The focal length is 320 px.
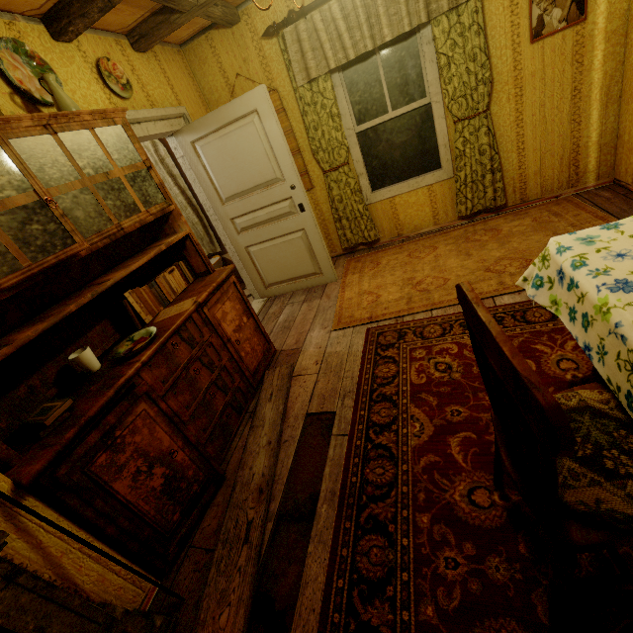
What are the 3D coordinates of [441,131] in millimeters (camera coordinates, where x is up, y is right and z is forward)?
(2039, 1376, 3480)

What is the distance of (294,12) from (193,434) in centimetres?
390

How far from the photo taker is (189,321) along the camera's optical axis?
217cm

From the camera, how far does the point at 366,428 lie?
1.98 metres

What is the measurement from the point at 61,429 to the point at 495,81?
445cm

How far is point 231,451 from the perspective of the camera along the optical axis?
2.26 metres

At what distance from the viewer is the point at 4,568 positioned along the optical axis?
41.6 inches

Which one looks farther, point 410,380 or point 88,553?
point 410,380

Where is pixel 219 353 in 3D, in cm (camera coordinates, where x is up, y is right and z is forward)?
(-27, -72, 234)

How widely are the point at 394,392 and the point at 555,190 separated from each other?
10.7ft

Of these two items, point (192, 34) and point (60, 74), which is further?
point (192, 34)

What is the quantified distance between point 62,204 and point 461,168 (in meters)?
3.68

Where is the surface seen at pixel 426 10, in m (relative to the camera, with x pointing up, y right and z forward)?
(2.79, 1.01, 2.89)

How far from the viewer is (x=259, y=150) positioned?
3207 millimetres

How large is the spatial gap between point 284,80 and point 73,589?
444 centimetres

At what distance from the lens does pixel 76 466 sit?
139 centimetres

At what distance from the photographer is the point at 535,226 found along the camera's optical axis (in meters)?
3.25

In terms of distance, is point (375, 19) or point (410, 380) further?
point (375, 19)

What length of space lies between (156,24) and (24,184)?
234cm

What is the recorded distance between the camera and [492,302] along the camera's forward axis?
2553 millimetres

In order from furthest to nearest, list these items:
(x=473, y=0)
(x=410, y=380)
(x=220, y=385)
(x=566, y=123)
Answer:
(x=566, y=123) > (x=473, y=0) > (x=220, y=385) > (x=410, y=380)

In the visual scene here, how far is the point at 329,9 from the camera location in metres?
3.00

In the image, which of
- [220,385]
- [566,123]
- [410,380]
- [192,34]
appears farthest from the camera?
[192,34]
